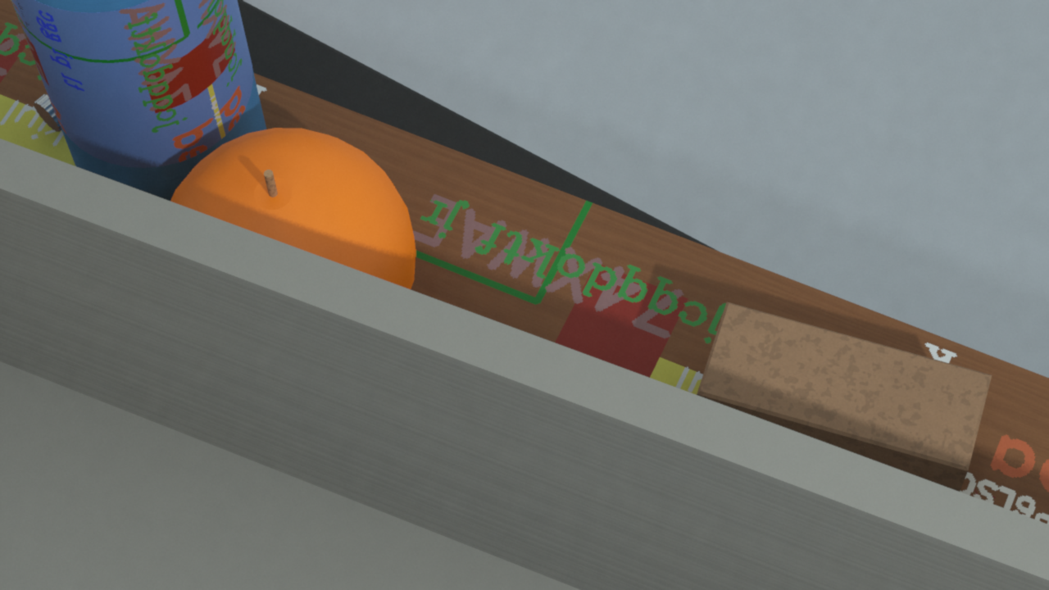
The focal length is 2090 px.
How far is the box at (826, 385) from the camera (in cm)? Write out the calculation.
Actual size ≈ 7.5 cm
Edges: (712, 348), (977, 434)
Size in the image = √((977 - 712)² + (434 - 348)²) = 279 px
Distance = focal length · actual size / size in the image = 2090 · 7.5 / 279 = 56.2 cm
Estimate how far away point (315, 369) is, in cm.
52.8
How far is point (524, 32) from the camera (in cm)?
175.4
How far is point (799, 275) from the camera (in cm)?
163.5
